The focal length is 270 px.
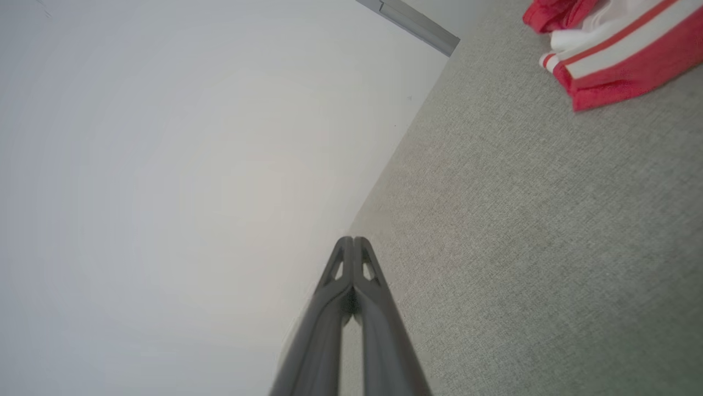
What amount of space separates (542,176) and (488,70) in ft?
0.442

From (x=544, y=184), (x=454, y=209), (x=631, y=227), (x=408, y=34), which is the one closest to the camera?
(x=631, y=227)

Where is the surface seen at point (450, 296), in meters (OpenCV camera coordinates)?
(0.075, 0.075, 0.202)

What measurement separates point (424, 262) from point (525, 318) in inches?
3.89

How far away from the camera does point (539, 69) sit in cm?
19.1

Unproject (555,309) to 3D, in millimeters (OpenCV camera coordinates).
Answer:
(106, 58, 136)

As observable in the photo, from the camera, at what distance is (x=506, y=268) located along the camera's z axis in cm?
16.8

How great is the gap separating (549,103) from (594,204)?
7.6 cm

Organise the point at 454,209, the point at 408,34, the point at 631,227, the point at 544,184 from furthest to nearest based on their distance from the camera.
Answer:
the point at 408,34, the point at 454,209, the point at 544,184, the point at 631,227

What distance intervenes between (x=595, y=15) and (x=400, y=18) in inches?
17.05

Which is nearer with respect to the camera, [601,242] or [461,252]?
[601,242]

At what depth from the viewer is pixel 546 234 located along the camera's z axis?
0.496 ft

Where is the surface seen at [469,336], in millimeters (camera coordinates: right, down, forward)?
(79, 93, 178)

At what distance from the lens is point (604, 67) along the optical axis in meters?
0.127

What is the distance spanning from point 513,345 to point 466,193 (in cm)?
11.2

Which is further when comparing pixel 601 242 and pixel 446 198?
pixel 446 198

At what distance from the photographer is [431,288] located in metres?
0.224

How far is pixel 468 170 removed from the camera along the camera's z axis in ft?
0.748

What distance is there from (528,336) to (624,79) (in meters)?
0.139

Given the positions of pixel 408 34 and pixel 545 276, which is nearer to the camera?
pixel 545 276

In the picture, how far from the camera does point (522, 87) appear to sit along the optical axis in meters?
0.200

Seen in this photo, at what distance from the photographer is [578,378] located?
0.393 feet

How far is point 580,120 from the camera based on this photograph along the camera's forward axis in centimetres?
15.1
